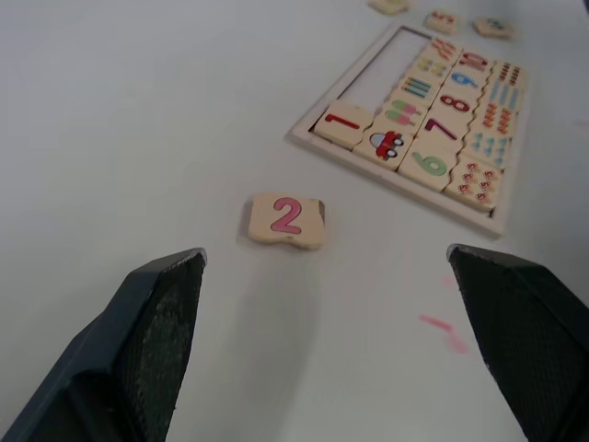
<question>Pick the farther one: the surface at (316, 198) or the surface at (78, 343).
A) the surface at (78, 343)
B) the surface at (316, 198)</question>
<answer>B)</answer>
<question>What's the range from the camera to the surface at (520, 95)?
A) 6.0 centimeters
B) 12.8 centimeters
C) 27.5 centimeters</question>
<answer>C)</answer>
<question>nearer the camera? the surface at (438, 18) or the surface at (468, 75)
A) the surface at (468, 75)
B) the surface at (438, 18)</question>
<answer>A)</answer>
